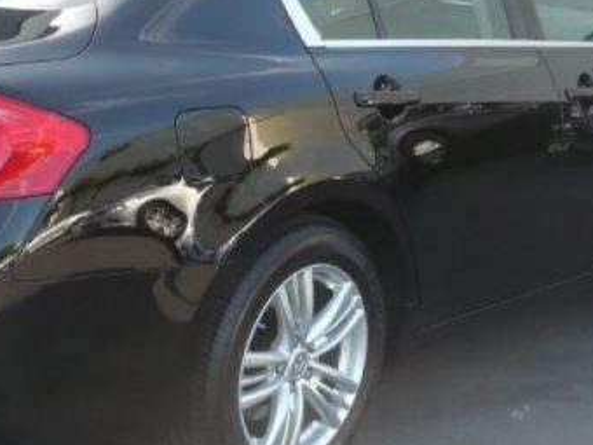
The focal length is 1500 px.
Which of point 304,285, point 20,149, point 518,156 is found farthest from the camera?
point 518,156

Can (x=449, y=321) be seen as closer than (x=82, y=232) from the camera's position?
No

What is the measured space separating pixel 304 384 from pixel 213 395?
1.32 feet

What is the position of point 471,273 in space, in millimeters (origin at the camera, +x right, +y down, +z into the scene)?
(496, 142, 4322)

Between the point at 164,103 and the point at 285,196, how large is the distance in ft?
1.32

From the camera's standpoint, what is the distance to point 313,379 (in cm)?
383

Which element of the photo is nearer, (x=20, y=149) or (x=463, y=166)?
(x=20, y=149)

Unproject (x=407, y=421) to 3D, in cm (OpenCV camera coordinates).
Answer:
(32, 58, 443)

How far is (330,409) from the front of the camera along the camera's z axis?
3.89 meters

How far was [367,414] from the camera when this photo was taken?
4.45 m

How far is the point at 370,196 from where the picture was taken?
12.6 feet

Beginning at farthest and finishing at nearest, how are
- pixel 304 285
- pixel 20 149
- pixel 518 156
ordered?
pixel 518 156 → pixel 304 285 → pixel 20 149

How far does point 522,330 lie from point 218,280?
2.12 meters

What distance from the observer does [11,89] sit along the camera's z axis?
3.07m

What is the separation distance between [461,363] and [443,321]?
0.66 meters

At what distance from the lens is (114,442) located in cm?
335

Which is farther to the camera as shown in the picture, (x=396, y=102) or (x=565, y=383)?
(x=565, y=383)

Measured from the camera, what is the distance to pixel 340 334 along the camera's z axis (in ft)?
12.7

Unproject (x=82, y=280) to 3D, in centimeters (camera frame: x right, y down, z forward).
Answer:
(-45, 12, 315)

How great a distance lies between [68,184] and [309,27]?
97 centimetres

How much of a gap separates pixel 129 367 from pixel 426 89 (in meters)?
1.24

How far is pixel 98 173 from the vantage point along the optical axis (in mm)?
3143

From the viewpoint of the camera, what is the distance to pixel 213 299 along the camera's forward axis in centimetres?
344
